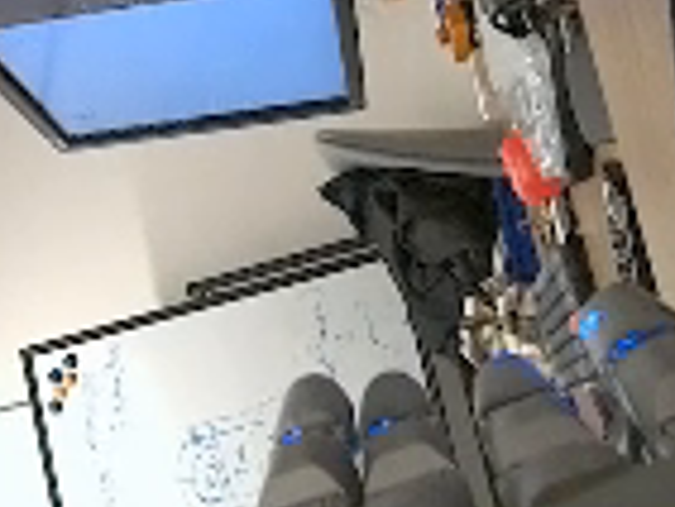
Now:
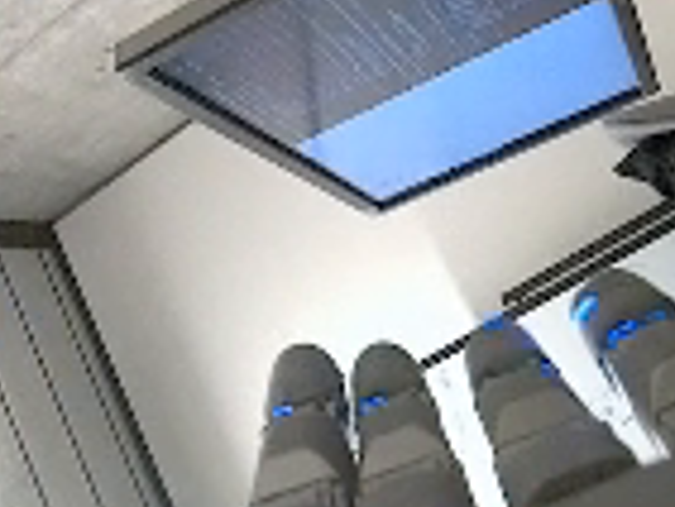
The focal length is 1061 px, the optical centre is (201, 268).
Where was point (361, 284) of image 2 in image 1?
[49, 229]
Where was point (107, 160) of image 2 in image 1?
out of view
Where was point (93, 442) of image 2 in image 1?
out of view
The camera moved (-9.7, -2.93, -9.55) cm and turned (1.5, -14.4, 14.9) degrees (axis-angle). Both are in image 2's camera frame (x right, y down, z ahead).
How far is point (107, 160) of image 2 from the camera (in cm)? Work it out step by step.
Same point in image 1: out of view, so can't triangulate
Depth: about 266.2 cm
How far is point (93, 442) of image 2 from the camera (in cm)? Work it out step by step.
Same point in image 1: out of view, so can't triangulate
Depth: about 253.7 cm
